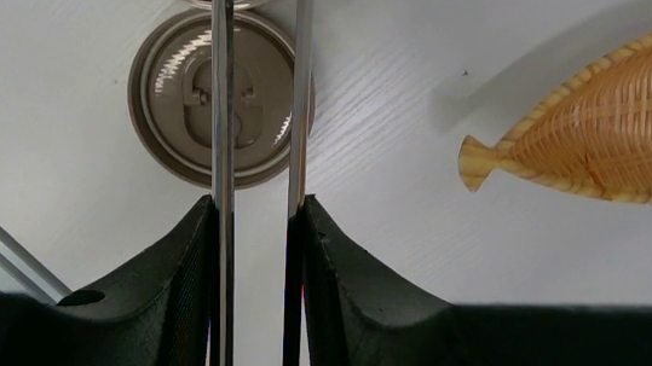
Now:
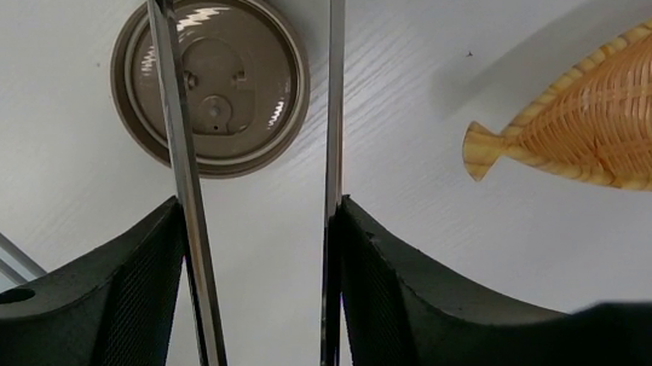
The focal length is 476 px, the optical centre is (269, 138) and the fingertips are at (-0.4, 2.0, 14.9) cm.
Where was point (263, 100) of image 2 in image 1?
[270, 116]
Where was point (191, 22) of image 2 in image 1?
[202, 42]
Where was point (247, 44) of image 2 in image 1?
[255, 62]
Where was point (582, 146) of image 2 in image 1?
[573, 160]
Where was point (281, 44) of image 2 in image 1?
[288, 63]
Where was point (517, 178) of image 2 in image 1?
[512, 189]
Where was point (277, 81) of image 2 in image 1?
[285, 98]
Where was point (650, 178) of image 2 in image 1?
[639, 191]
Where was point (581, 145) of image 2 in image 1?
[572, 159]
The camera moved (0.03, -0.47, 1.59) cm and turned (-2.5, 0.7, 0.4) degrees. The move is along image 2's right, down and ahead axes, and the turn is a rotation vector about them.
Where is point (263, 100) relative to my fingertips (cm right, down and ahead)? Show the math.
Same point in image 1: (270, 116)
Lens distortion: small
With the camera's turn undone = (270, 116) rotated by (2.5, -0.7, -0.4) degrees = (264, 95)
Parallax in y = 95 - 100 = -5 px, too small to triangulate
Estimated depth ~ 28.2 cm
Right of the camera = (x - centre x) * depth / focal length = (263 - 269) * 28.2 / 476 = -0.4 cm
Down from the camera = (y - centre y) * depth / focal length = (100 - 138) * 28.2 / 476 = -2.3 cm
From the fingertips = (right, down, depth) - fingertips = (-0.4, -2.3, 28.2) - (-0.4, 2.0, 14.9) = (0.0, -4.3, 13.3) cm
Between the fingers? no
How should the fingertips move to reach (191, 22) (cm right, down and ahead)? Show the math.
Same point in image 1: (202, 42)
Lens distortion: small
With the camera's turn undone = (202, 42) rotated by (2.5, -0.7, -0.4) degrees = (195, 20)
Parallax in x = 195 - 191 = 4 px, too small to triangulate
Estimated depth ~ 26.6 cm
Right of the camera = (x - centre x) * depth / focal length = (191 - 269) * 26.6 / 476 = -4.4 cm
Down from the camera = (y - centre y) * depth / focal length = (22 - 138) * 26.6 / 476 = -6.5 cm
From the fingertips = (right, down, depth) - fingertips = (-4.4, -6.5, 26.6) - (-0.4, 2.0, 14.9) = (-4.0, -8.5, 11.7) cm
Between the fingers? no
